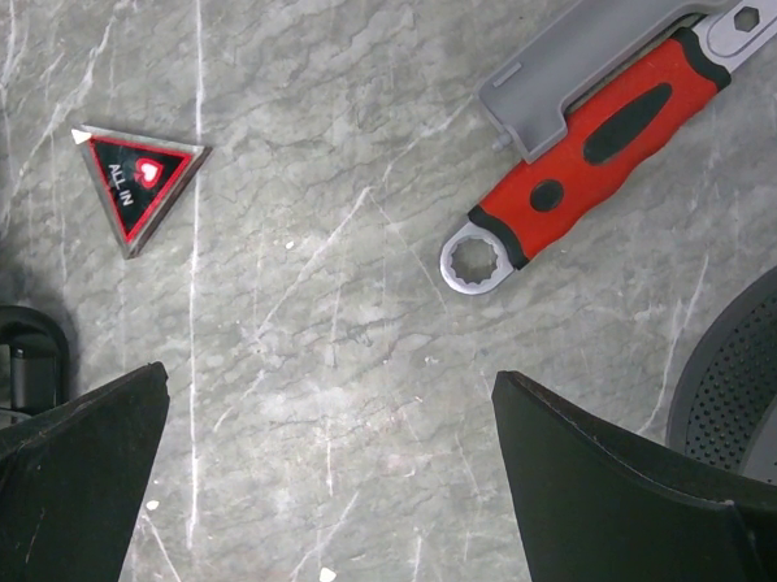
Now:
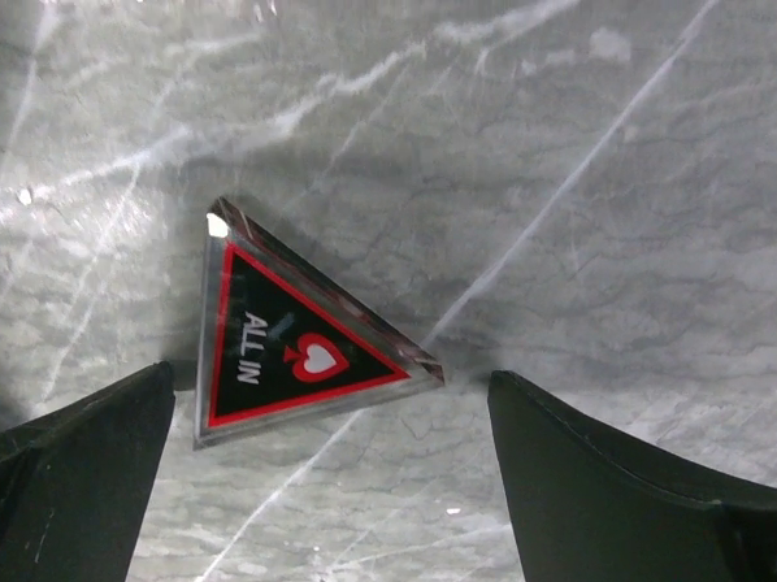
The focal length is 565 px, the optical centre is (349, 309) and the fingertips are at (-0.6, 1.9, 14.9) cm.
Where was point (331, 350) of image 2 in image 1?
[151, 162]
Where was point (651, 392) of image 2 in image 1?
[327, 97]
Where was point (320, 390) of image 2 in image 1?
[160, 188]
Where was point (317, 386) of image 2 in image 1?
[157, 186]
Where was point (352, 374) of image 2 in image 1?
[167, 169]
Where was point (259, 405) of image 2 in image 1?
[141, 215]
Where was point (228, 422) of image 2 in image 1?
[135, 234]
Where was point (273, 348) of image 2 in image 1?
[128, 177]
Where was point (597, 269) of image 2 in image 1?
[242, 54]
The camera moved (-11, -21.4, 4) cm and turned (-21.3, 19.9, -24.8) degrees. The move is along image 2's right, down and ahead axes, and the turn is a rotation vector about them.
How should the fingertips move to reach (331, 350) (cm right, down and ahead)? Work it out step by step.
Same point in image 1: (151, 162)
Lens distortion: small
Without the rotation = (151, 162) rotated by (21.3, -19.9, 24.8) degrees = (-10, -333)
Disparity in y = -333 − 350 = -683 px
Pixels from centre = -333 − 309 = -642 px
Depth = (focal length × move down − pixels from centre × move ahead) ÷ disparity = (565 × (-21.4) − (-642) × 4) ÷ (-683) = (-12091 − (-2568)) ÷ (-683) = -9523 ÷ (-683) = 13.9 cm
Right of the camera = (x − centre x) × depth ÷ focal length = (331 − 349) × 13.9 ÷ 565 = -0.4 cm
Down from the camera = (y − centre y) × depth ÷ focal length = (350 − 309) × 13.9 ÷ 565 = 1.0 cm
Offset = (right, down, depth) − fingertips = (-0.4, 1.0, 13.9) − (-0.6, 1.9, 14.9) = (0.2, -0.9, -1.0) cm
Between the fingers? maybe
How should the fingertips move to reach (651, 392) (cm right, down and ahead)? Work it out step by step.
Same point in image 1: (327, 97)
Lens distortion: small
Without the rotation = (327, 97) rotated by (21.3, -19.9, 24.8) degrees = (272, -248)
Disparity in y = -248 − 392 = -640 px
Pixels from centre = -248 − 309 = -557 px
Depth = (focal length × move down − pixels from centre × move ahead) ÷ disparity = (565 × (-21.4) − (-557) × 4) ÷ (-640) = (-12091 − (-2228)) ÷ (-640) = -9863 ÷ (-640) = 15.4 cm
Right of the camera = (x − centre x) × depth ÷ focal length = (651 − 349) × 15.4 ÷ 565 = 8.2 cm
Down from the camera = (y − centre y) × depth ÷ focal length = (392 − 309) × 15.4 ÷ 565 = 2.3 cm
Offset = (right, down, depth) − fingertips = (8.2, 2.3, 15.4) − (-0.6, 1.9, 14.9) = (8.8, 0.4, 0.5) cm
Between the fingers? no
